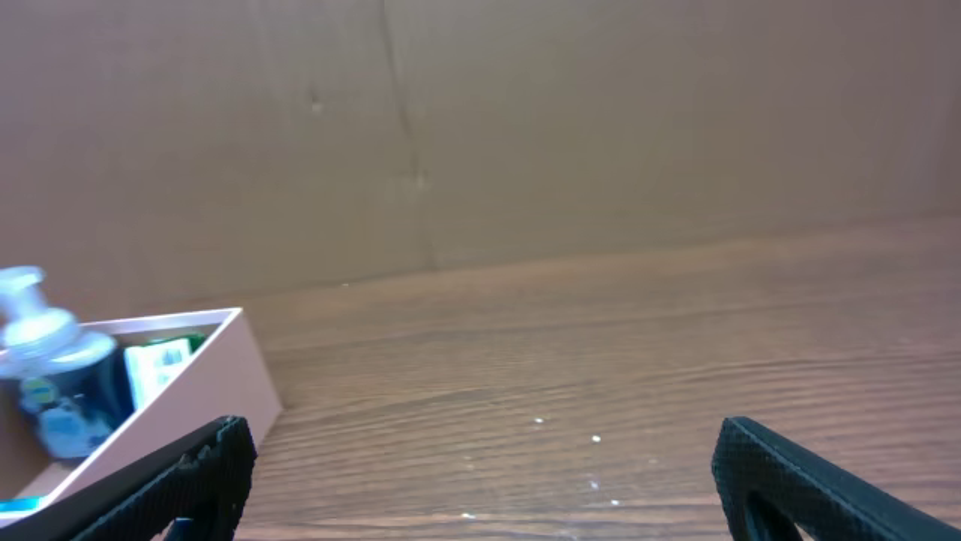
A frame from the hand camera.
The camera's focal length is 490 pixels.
How far forward along the gripper's axis does the bottle sit relative to the gripper's fingertips, in inches?
Approx. 8 inches
Left/right offset of the bottle with respect to the end effector, in inches?
12 inches to the left
